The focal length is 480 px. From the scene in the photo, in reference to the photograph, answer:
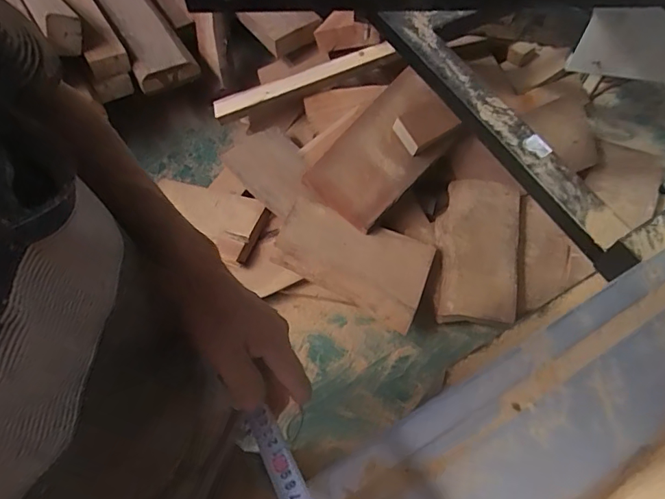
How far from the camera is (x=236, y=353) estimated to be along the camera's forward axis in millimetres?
394

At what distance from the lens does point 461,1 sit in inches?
33.64

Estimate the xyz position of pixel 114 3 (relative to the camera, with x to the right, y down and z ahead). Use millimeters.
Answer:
(-797, -899, 1818)

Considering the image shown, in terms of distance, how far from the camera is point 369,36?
1.52 m

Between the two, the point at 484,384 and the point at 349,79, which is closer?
the point at 484,384

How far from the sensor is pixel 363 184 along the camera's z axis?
141.6 centimetres

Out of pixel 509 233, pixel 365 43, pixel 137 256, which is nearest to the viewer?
pixel 137 256

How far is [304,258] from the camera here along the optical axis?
4.505 ft

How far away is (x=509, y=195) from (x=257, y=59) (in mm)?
1083

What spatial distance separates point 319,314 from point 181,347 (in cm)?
110.2

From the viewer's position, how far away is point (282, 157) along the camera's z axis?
1.52 metres

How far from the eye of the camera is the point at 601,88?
1735 mm

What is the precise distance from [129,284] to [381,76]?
136.7 cm

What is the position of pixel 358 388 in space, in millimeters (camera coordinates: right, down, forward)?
(75, 393, 1339)

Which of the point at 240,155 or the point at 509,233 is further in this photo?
the point at 240,155

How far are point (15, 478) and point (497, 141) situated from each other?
2.300ft

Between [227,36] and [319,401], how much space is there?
4.610ft

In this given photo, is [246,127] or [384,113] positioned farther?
[246,127]

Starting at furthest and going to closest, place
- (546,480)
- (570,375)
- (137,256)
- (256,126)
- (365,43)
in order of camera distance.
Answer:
1. (256,126)
2. (365,43)
3. (570,375)
4. (546,480)
5. (137,256)

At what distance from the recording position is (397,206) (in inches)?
55.83

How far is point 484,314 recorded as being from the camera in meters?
1.39

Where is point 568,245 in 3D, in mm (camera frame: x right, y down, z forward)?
(710, -11, 1411)

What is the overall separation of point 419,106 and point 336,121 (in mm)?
259
